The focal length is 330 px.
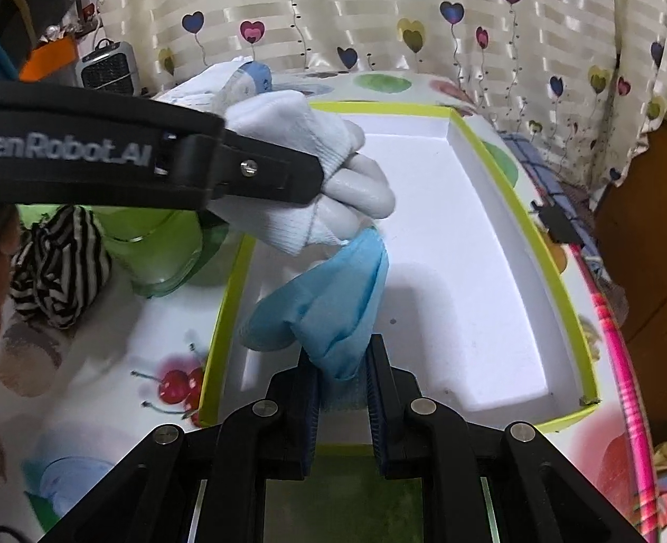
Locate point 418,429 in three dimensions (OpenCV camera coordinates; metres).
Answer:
(0.021, 0.039, 0.071)

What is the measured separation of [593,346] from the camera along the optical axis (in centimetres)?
13.7

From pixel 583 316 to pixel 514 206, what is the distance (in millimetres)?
81

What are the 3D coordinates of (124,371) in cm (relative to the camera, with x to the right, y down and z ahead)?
(-10.9, 5.3, 13.9)

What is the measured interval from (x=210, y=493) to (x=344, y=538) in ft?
0.254

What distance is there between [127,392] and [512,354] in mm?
193

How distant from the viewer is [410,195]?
0.225 m

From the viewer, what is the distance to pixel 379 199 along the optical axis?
0.130 m

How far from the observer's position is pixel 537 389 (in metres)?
0.125

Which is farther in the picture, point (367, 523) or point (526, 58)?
point (526, 58)

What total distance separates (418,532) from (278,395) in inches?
3.22

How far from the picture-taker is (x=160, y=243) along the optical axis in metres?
0.152

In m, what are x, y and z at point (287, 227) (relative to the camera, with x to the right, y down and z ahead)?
(-0.017, -0.016, 0.118)

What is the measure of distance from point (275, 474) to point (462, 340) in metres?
0.113

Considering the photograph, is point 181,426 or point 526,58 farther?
point 526,58

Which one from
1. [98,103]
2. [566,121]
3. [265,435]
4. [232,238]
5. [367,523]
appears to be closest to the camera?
[98,103]

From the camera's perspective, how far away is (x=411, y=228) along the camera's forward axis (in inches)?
7.89

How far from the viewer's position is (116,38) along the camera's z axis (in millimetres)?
414

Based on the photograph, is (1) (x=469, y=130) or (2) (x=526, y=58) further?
(2) (x=526, y=58)

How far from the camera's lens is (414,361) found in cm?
14.2

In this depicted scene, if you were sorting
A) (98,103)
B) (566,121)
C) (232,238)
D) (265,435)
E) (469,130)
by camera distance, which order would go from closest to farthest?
(98,103) < (265,435) < (232,238) < (469,130) < (566,121)

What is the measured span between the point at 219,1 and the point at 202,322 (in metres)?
0.613

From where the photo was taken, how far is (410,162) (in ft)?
0.842
